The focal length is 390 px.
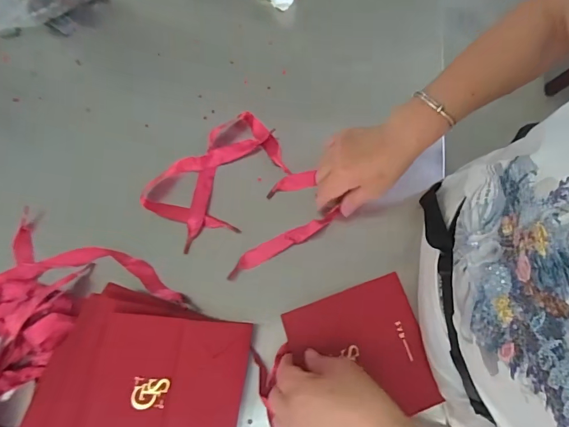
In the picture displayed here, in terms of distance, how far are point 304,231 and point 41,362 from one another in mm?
321

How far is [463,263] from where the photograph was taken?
30.9cm

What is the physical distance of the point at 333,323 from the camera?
1.430 feet

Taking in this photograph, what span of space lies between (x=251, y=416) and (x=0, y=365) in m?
0.28

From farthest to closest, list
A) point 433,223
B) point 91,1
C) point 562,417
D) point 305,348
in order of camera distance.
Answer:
point 91,1
point 305,348
point 433,223
point 562,417

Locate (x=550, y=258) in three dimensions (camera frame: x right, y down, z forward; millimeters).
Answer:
(156, 27, 209)

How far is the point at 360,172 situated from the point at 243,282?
0.21m

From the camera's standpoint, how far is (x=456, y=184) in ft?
1.33

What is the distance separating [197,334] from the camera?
43.0 cm

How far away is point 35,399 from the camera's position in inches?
18.46

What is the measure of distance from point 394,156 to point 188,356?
0.972 feet

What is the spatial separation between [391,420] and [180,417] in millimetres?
212

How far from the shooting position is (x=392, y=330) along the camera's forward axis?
1.405 ft

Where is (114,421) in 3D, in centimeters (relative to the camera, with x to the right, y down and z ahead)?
(-15.6, 19.6, 41.5)

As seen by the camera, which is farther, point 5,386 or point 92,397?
point 5,386

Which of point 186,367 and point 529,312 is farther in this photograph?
point 186,367

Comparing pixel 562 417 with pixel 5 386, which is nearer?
pixel 562 417

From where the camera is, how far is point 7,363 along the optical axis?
487 millimetres

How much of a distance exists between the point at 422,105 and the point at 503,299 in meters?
0.21

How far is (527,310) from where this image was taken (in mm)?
240

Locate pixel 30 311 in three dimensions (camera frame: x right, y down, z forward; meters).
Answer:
(-0.265, 0.102, 0.471)

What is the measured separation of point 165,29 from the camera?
1.961ft

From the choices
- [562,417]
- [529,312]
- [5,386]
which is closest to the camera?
[562,417]
